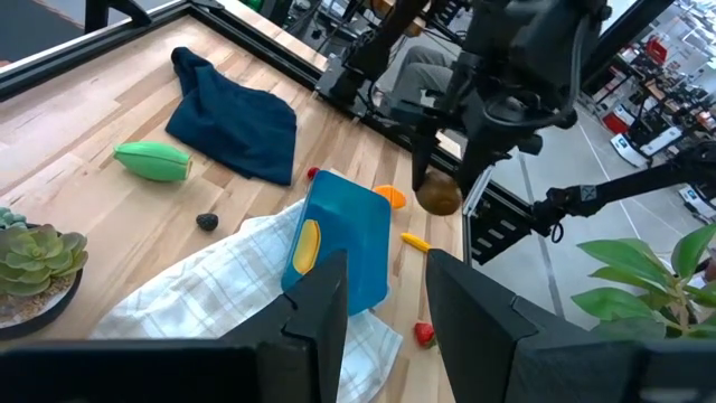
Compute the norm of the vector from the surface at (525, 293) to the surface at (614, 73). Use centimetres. Roughly 441.0 cm in a straight line.
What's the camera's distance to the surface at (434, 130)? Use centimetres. That's 38.6 cm.
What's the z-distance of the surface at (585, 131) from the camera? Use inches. Somewhere near 207.7 in.
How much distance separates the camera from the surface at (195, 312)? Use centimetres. I'd say 38.3 cm.
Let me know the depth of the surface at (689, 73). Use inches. The camera is 179.3 in from the surface at (689, 73).
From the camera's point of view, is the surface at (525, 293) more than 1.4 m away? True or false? True.
